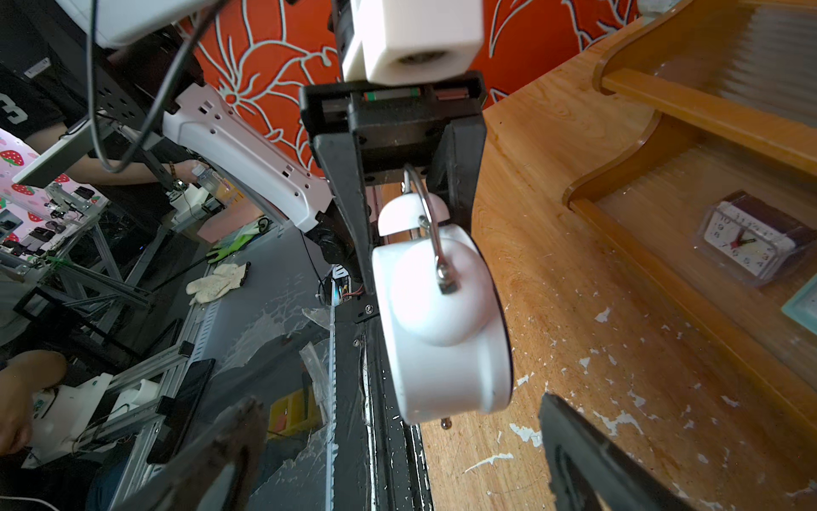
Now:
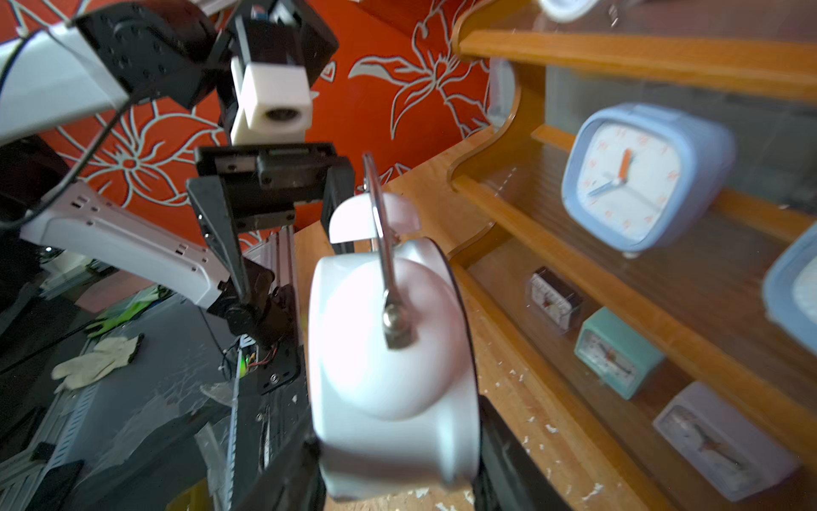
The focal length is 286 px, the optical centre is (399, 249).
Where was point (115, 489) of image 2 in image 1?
[240, 386]
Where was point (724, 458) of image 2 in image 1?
out of view
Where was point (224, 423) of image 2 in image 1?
[324, 344]
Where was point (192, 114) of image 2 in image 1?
[283, 40]
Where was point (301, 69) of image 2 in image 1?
moved
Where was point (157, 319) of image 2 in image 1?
[259, 251]
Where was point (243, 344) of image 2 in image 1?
[335, 275]
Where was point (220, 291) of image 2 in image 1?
[317, 222]
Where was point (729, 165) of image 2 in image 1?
out of view
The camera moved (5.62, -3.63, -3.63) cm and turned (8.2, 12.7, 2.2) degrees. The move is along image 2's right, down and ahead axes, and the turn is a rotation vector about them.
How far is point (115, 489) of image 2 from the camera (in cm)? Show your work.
Match in image 1: (240, 386)
Lens distortion: small, but non-square pixels can throw off triangulation
Depth by eye ~ 42.9 cm
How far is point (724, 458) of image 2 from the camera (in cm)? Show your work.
Match in image 1: out of view, so can't triangulate
Depth by eye ~ 21.3 cm
